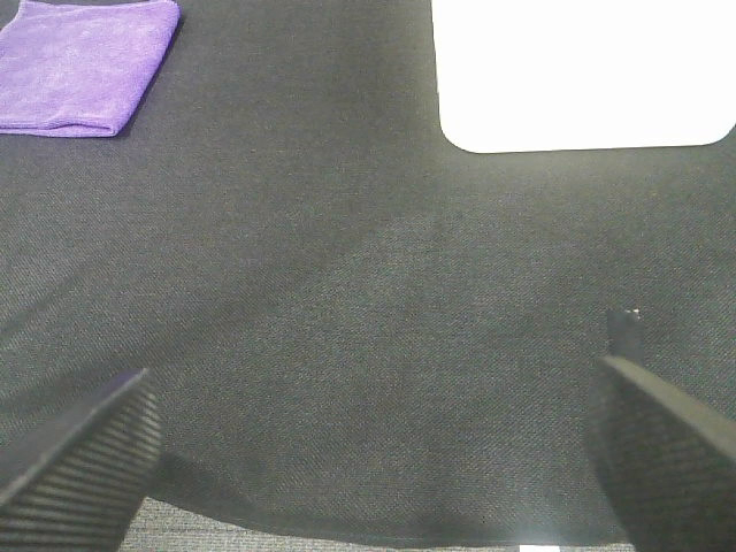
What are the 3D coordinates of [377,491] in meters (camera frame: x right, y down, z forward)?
(0.005, 0.125, 0.308)

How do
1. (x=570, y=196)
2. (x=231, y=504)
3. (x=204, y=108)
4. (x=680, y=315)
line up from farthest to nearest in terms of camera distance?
(x=204, y=108)
(x=570, y=196)
(x=680, y=315)
(x=231, y=504)

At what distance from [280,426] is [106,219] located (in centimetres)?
20.9

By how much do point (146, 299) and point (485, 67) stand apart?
27.0 centimetres

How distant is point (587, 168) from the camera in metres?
0.426

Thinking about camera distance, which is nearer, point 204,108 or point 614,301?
point 614,301

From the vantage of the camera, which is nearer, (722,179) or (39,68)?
(722,179)

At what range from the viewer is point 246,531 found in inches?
11.86

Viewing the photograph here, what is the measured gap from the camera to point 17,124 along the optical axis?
47.4cm

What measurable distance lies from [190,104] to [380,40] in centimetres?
17.8

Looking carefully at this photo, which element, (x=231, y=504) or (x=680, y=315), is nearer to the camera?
(x=231, y=504)

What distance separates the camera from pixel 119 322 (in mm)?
374

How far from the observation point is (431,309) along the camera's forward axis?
36.7 centimetres

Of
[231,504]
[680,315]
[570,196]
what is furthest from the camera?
[570,196]

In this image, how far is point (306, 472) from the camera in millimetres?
316

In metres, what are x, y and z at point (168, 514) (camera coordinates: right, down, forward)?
(-0.106, 0.137, 0.308)

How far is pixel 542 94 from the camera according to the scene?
392 mm

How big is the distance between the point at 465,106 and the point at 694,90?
149 millimetres

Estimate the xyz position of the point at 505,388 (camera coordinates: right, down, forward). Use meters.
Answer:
(0.080, 0.077, 0.336)

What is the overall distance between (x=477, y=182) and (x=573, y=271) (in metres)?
0.096

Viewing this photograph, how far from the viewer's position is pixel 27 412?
1.125 ft

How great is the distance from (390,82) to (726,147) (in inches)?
10.34

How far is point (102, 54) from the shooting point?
0.521 meters
